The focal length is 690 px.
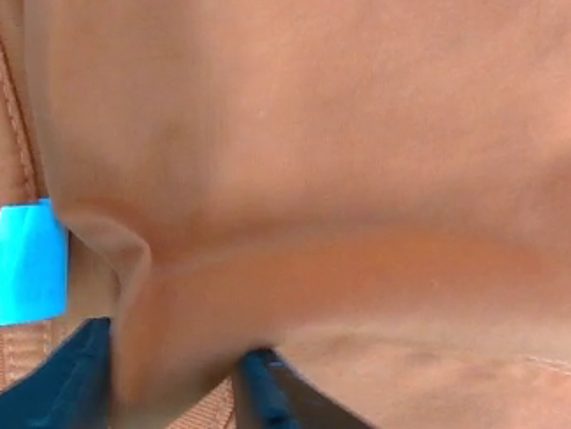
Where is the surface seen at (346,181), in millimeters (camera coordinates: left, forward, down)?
(-13, 152, -7)

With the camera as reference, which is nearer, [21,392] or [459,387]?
[21,392]

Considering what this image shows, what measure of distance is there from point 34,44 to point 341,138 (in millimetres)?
65

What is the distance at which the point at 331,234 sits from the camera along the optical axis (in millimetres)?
151

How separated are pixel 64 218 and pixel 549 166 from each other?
0.349 feet

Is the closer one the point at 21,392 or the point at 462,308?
the point at 21,392

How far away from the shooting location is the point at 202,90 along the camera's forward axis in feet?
0.45

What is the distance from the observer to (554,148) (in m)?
0.16

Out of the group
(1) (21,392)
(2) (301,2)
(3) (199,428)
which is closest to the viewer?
(1) (21,392)

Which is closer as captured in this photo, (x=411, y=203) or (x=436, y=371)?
(x=411, y=203)

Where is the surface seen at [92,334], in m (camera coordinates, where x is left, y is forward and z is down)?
(0.038, 0.129, 0.023)

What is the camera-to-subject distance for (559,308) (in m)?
0.16

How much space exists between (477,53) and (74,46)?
82mm

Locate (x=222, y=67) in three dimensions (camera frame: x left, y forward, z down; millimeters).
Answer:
(13, 138, -29)

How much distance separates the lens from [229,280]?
14.0 centimetres

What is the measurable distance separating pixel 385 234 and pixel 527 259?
0.108ft

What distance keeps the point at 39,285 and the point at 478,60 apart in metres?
0.10

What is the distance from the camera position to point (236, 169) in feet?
0.47

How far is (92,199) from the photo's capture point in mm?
137

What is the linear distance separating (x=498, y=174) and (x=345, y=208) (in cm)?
3.5

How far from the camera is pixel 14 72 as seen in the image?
13.5cm

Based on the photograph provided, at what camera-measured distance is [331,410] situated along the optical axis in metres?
0.10

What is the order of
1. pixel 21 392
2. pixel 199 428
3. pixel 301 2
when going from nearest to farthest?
1. pixel 21 392
2. pixel 301 2
3. pixel 199 428
